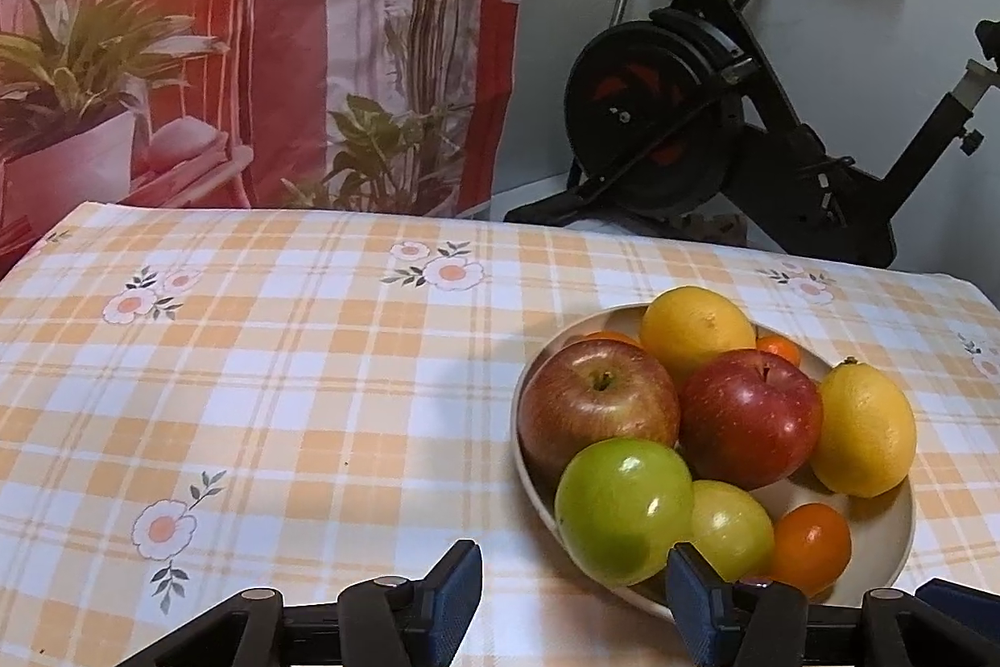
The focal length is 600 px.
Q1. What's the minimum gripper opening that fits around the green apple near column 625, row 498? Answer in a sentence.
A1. The real-world width of the green apple near column 625, row 498 is close to 4.4 centimeters.

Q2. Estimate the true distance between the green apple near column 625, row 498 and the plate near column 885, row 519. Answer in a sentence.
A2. Between the green apple near column 625, row 498 and the plate near column 885, row 519, the distance is 15.8 centimeters.

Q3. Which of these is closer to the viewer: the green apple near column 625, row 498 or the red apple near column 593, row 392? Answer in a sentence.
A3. From the camera's viewpoint, the closer of the green apple near column 625, row 498 and the red apple near column 593, row 392 is the green apple.

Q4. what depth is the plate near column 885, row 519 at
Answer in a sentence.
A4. From where the picture was taken, the plate near column 885, row 519 is about 25.9 centimeters away.

